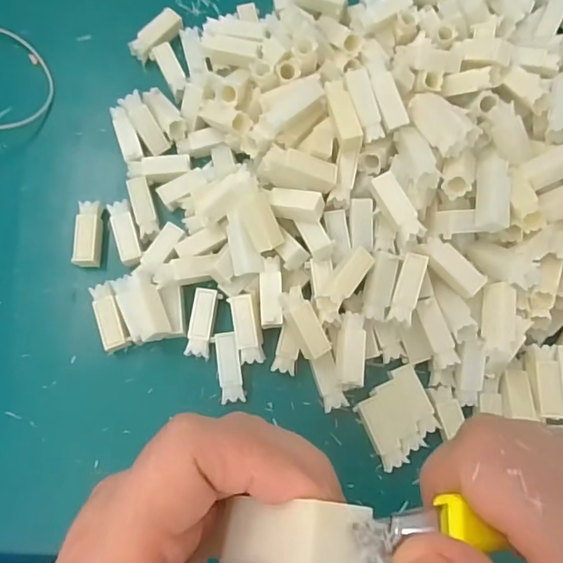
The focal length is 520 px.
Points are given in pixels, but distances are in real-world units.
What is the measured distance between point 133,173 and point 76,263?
0.336ft

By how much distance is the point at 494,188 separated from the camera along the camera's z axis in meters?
0.43

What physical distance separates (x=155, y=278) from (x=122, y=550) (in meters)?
0.35

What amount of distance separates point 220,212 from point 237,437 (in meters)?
0.35

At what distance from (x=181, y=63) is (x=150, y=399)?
347 mm

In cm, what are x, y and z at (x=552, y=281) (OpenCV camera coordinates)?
(23.2, 0.0, 44.5)

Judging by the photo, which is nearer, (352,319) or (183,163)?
(352,319)

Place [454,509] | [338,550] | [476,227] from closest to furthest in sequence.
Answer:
[338,550], [454,509], [476,227]

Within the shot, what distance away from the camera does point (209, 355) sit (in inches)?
18.60

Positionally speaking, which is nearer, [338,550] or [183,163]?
[338,550]

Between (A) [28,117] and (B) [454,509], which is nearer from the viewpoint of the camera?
(B) [454,509]

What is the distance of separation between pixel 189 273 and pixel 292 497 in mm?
348

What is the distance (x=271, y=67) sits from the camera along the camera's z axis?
0.49 meters

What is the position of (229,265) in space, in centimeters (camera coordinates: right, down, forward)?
(-4.7, -1.5, 46.5)

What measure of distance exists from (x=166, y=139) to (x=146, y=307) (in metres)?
0.17

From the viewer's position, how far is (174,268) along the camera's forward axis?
0.46 m

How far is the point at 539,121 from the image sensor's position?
469mm

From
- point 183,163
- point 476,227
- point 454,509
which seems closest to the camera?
point 454,509

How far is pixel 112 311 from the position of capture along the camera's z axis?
1.544 feet

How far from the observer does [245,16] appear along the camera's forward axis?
554mm

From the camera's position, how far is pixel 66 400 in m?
0.47

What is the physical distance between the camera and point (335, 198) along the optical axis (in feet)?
1.53

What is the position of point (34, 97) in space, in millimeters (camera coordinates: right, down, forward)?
(-259, -193, 547)
